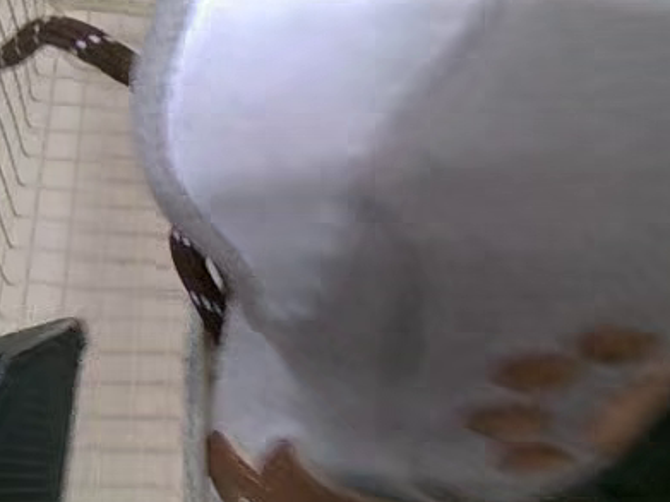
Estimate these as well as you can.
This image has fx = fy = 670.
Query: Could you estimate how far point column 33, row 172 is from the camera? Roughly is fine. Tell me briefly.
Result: In this image, the depth of point column 33, row 172 is roughly 27cm.
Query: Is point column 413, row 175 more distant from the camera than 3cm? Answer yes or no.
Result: Yes
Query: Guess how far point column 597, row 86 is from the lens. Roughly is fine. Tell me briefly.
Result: From the lens, point column 597, row 86 is about 6cm away.
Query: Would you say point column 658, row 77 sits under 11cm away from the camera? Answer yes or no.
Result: Yes
